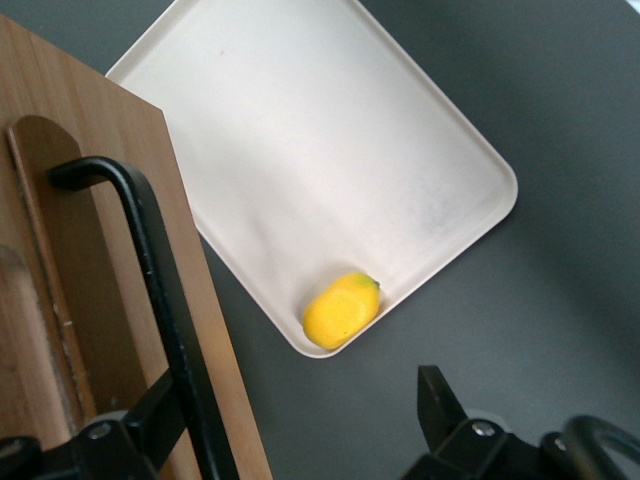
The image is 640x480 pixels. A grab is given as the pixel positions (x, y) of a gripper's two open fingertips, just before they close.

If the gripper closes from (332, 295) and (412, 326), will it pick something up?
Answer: No

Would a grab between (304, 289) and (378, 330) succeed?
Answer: Yes

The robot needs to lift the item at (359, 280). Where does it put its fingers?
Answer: [[319, 279], [368, 335]]

